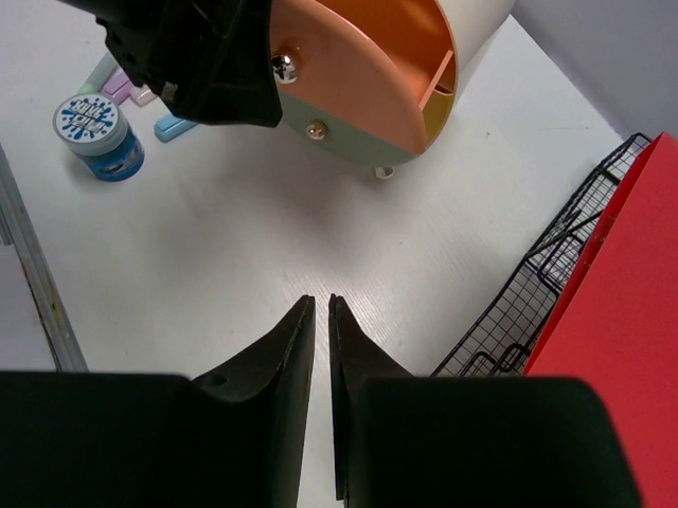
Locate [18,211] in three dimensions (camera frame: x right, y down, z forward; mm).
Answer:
(-345, -53, 440)

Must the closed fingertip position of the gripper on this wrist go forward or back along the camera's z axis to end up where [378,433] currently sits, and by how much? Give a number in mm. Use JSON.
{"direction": "back", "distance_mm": 118}

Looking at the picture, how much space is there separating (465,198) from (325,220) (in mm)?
173

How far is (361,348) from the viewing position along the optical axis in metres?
0.096

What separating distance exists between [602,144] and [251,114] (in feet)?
1.659

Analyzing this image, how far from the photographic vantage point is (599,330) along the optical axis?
186mm

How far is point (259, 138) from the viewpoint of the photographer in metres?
0.500

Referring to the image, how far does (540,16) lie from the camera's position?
59.5cm

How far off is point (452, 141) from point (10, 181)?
20.34 inches

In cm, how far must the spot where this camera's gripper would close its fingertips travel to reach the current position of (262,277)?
30.2

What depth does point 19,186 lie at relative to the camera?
450 mm

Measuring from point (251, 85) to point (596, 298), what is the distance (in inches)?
8.54

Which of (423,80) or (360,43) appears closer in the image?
(360,43)

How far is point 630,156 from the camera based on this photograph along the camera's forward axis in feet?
1.785

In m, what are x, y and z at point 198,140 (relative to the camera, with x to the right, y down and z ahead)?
(-0.167, -0.143, 0.491)

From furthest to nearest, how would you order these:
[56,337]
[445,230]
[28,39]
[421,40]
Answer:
[28,39] > [445,230] > [56,337] > [421,40]

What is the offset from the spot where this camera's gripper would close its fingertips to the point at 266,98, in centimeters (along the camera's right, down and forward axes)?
(-3.9, -11.7, 10.9)

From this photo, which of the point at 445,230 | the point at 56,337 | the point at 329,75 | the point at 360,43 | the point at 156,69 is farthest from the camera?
the point at 445,230

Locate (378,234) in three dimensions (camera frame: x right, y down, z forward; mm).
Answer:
(45, -29, 472)

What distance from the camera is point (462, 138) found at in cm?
53.1

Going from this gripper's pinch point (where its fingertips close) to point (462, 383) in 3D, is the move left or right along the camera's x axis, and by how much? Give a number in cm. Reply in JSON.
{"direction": "right", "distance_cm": 1.6}

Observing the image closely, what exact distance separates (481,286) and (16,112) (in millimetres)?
574

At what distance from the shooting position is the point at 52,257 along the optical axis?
42.7cm

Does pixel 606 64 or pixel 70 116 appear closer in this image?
pixel 70 116

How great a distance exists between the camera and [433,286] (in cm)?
45.7

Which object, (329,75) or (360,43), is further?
(329,75)

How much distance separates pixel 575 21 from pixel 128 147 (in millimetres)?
593
